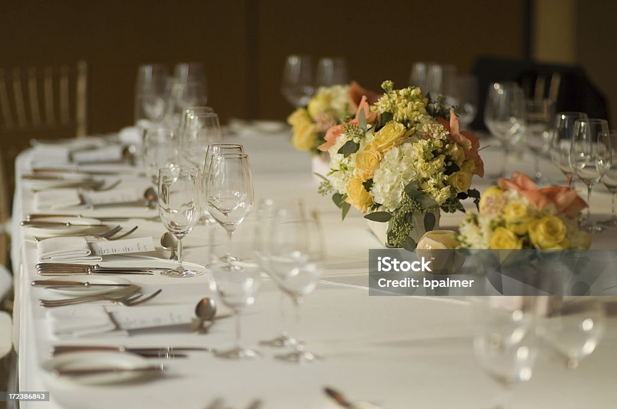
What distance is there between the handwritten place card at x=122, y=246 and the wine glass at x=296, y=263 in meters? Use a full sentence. The handwritten place card at x=122, y=246 and the wine glass at x=296, y=263 are 0.59 metres apart.
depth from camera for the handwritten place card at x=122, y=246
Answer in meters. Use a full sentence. The z-distance from the camera to the handwritten place card at x=122, y=246 is 2.17 metres.
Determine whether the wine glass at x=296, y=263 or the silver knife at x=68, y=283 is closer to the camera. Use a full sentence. Looking at the wine glass at x=296, y=263 and the silver knife at x=68, y=283, the camera sits closer to the wine glass.
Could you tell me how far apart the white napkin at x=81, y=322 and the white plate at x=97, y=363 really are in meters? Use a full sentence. The actual distance between the white napkin at x=81, y=322 and the white plate at x=97, y=363 is close to 0.14 metres.
